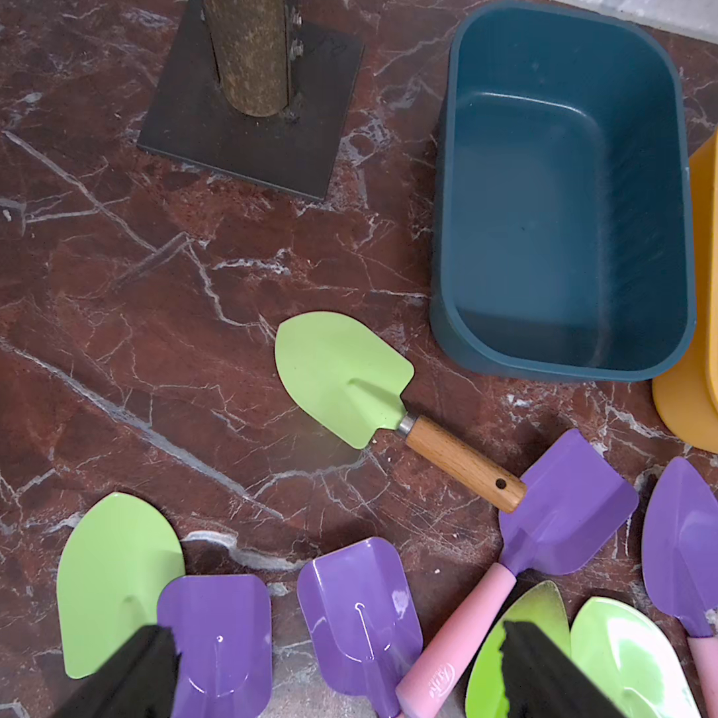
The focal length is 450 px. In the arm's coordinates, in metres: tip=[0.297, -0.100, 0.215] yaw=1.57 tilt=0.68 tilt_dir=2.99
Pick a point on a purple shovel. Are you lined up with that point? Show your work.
Purple shovel: pixel (216, 610)
Spot straight below the gripper: (299, 543)
Error right in the picture ~ -0.050 m
Error up in the picture ~ -0.034 m
Picture right, in the arm's axes = (cos(yaw), sin(yaw)) = (cos(1.57), sin(1.57)) = (0.001, 1.000)
Picture up, in the arm's axes = (-sin(yaw), cos(yaw)) = (-1.000, 0.001)
Move = error right * picture right + error up * picture up = -0.050 * (0.001, 1.000) + (-0.034) * (-1.000, 0.001) = (0.034, -0.050) m
Goal = tip + move = (0.297, -0.100) + (0.034, -0.050) = (0.331, -0.150) m
Length of the move = sqrt(0.034**2 + (-0.050)**2) = 0.060 m
Lined up (within 0.02 m)? 0.060 >= 0.02, so no
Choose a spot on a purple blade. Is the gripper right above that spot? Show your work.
Purple blade: pixel (689, 550)
Spot straight below the gripper: (299, 543)
Error right in the picture ~ 0.277 m
Error up in the picture ~ -0.009 m
Picture right, in the arm's axes = (cos(yaw), sin(yaw)) = (cos(1.57), sin(1.57)) = (0.001, 1.000)
Picture up, in the arm's axes = (-sin(yaw), cos(yaw)) = (-1.000, 0.001)
Move = error right * picture right + error up * picture up = 0.277 * (0.001, 1.000) + (-0.009) * (-1.000, 0.001) = (0.009, 0.277) m
Goal = tip + move = (0.297, -0.100) + (0.009, 0.277) = (0.306, 0.177) m
Length of the move = sqrt(0.009**2 + 0.277**2) = 0.277 m
Lined up (within 0.02 m)? 0.277 >= 0.02, so no
